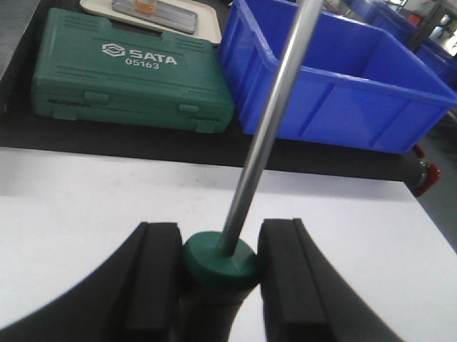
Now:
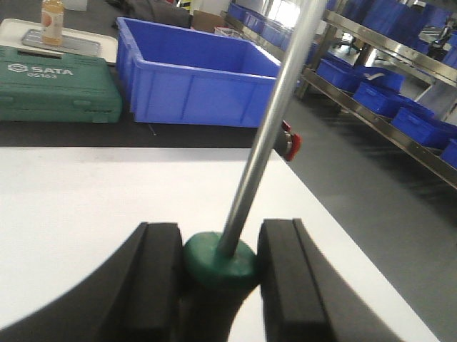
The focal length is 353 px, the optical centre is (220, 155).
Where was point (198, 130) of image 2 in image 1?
[316, 150]
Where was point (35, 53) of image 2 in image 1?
[126, 23]
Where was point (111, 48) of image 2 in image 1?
[209, 22]
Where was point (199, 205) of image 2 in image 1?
hidden
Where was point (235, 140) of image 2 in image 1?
[360, 166]
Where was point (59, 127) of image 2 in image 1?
[156, 134]
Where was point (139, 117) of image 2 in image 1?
[250, 129]
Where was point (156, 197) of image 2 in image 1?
hidden
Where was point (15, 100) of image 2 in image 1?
[109, 98]
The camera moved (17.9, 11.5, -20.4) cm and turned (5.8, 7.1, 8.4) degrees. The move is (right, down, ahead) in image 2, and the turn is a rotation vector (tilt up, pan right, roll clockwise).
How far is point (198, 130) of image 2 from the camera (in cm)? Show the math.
Match in image 1: (316, 150)
Lens distortion: small
With the camera's turn undone = (316, 150) rotated by (-5.8, -7.1, -8.4) degrees = (271, 175)
Disparity in x = 271 − 198 = 73 px
Pixels from centre = 271 − 220 = 51 px
Depth = (focal length × move right − pixels from centre × move ahead) ÷ disparity = (353 × 17.9 − 51 × (-20.4)) ÷ 73 = (6318.7 − (-1040.4)) ÷ 73 = 7359.1 ÷ 73 = 100.8 cm
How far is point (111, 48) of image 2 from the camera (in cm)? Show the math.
Match in image 1: (209, 22)
Lens distortion: small
With the camera's turn undone = (209, 22) rotated by (-5.8, -7.1, -8.4) degrees = (149, 66)
Disparity in x = 149 − 111 = 38 px
Pixels from centre = 149 − 220 = -71 px
Depth = (focal length × move right − pixels from centre × move ahead) ÷ disparity = (353 × 17.9 − (-71) × (-20.4)) ÷ 38 = (6318.7 − 1448.4) ÷ 38 = 4870.3 ÷ 38 = 128.2 cm
